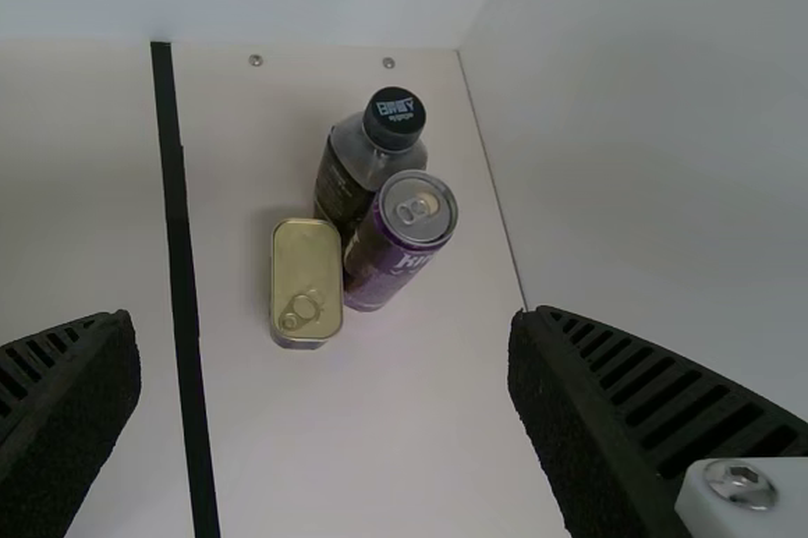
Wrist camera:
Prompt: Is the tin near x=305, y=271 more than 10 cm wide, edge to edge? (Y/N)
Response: N

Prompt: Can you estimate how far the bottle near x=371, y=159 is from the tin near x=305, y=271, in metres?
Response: 0.106 m

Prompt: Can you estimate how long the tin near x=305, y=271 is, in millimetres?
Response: 100 mm

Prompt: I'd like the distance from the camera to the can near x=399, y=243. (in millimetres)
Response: 350 mm

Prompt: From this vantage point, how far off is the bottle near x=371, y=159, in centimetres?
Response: 38.0 cm

